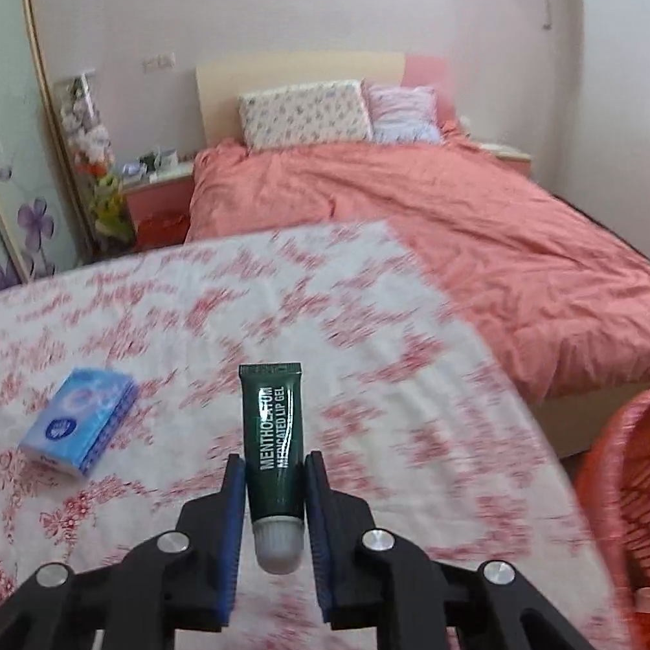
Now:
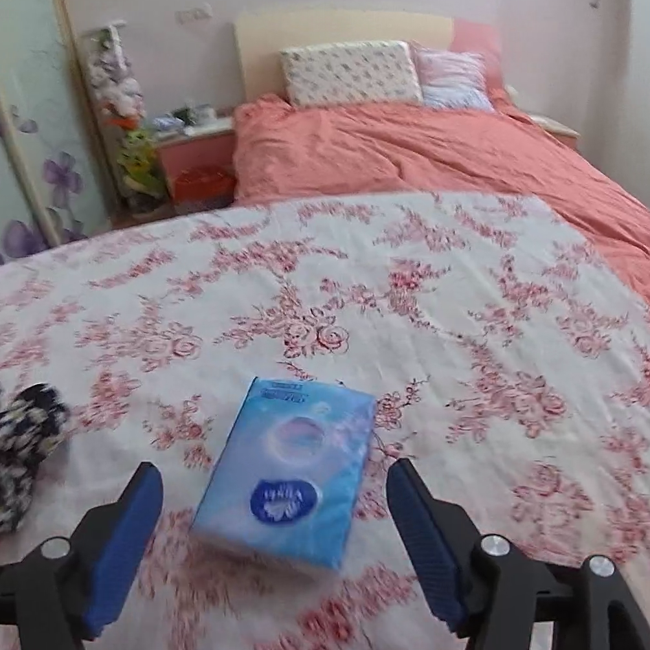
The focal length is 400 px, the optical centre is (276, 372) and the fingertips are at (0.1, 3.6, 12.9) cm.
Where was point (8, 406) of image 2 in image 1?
out of view
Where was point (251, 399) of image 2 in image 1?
[68, 380]
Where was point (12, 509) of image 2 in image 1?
out of view
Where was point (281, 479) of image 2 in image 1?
[63, 418]
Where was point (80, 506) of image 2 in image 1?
out of view
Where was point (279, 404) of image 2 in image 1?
[78, 382]
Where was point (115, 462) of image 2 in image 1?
[4, 422]
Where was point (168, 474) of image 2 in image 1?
[27, 426]
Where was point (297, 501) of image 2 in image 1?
[66, 428]
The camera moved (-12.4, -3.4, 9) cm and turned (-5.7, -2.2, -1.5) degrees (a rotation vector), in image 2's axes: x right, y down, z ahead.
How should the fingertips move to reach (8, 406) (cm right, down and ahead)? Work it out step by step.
Same point in image 1: out of view, so can't triangulate
Depth ~ 15.3 cm
Right of the camera ~ -12.4 cm
Down from the camera ~ 1.6 cm
Offset = (right, down, depth) - fingertips = (-12.4, 1.6, 15.3) - (0.1, 3.6, 12.9) = (-12.5, -2.0, 2.4) cm
Between the fingers? no
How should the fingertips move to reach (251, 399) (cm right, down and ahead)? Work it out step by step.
Same point in image 1: (68, 380)
Lens distortion: too large to triangulate
Depth ~ 16.2 cm
Right of the camera = (x - centre x) * depth / focal length = (251 - 276) * 16.2 / 400 = -1.0 cm
Down from the camera = (y - centre y) * depth / focal length = (399 - 372) * 16.2 / 400 = 1.1 cm
Offset = (right, down, depth) - fingertips = (-1.0, 1.1, 16.2) - (0.1, 3.6, 12.9) = (-1.1, -2.5, 3.3) cm
Between the fingers? no
